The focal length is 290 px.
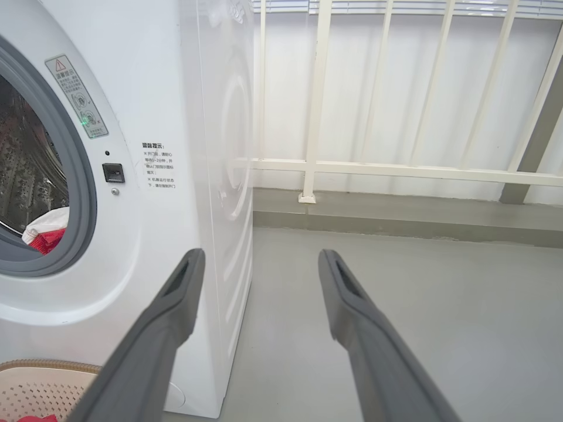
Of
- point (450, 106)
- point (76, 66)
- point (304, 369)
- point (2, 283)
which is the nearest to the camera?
point (76, 66)

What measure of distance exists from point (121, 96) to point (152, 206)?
0.109 m

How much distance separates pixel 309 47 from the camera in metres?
1.021

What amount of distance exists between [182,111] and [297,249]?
81.5cm

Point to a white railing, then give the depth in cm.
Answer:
(405, 167), 113.4 cm

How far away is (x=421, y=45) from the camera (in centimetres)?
103.1

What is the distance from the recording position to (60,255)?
346mm

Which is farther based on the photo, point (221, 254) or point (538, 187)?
point (538, 187)

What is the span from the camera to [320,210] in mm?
1200

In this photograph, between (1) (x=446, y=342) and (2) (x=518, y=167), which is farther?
(2) (x=518, y=167)

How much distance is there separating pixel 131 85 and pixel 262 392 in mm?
561

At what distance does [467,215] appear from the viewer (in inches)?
47.29

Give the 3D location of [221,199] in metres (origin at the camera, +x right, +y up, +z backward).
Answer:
(-0.085, 0.016, -0.396)

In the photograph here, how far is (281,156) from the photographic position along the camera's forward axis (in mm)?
1200

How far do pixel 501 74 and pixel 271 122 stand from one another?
0.828 meters

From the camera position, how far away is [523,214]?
4.002ft

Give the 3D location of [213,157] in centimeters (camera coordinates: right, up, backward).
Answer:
(-8.3, 6.4, -33.8)

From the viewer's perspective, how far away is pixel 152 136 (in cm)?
25.8
